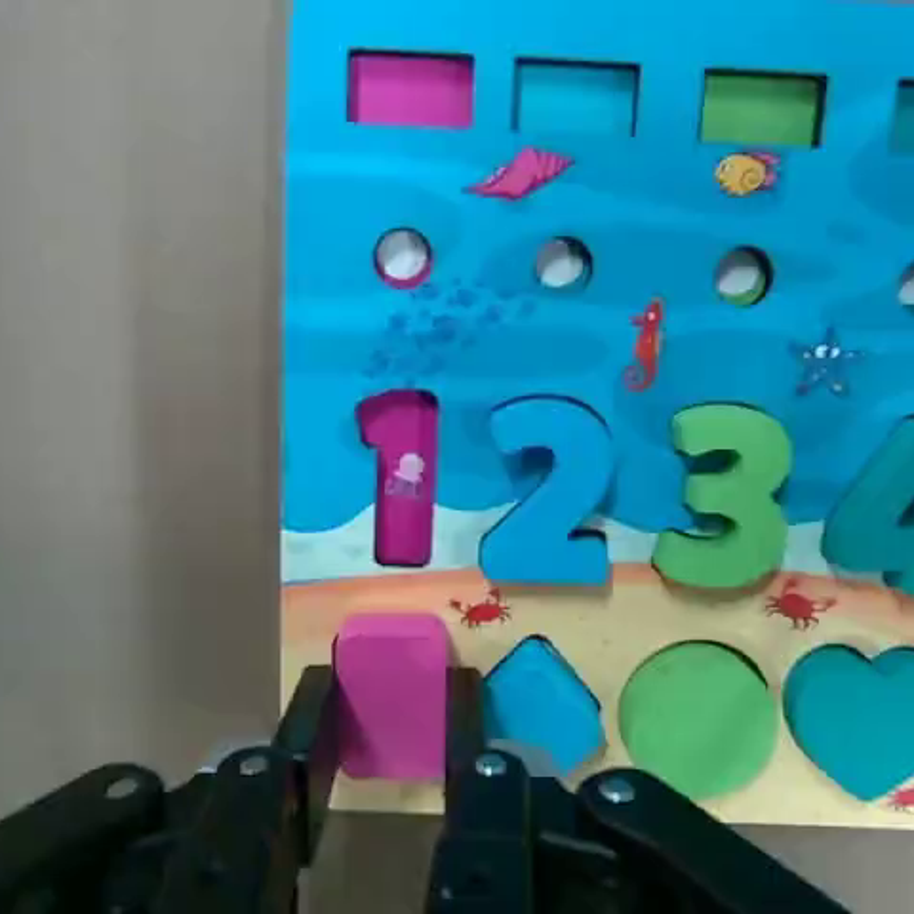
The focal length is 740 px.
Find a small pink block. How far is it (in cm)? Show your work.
Pixel: (389, 657)
Edges: (392, 614), (392, 777)
Size in pixels = 777 − 614 = 163 px
Actual size ≈ 3.4 cm
Distance = focal length × actual size ÷ size in pixels = 740 × 3.4 ÷ 163 = 15.4 cm
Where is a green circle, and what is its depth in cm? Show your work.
Pixel: (699, 709)
Edges: (630, 676), (768, 757)
Size in pixels = √((768 − 630)² + (757 − 676)²) = 160 px
Actual size ≈ 3.9 cm
Distance = focal length × actual size ÷ size in pixels = 740 × 3.9 ÷ 160 = 18.0 cm
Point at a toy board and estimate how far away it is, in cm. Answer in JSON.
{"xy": [661, 315], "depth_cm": 16.3}
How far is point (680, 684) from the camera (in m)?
0.172
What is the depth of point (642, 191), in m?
0.159
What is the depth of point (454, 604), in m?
0.173
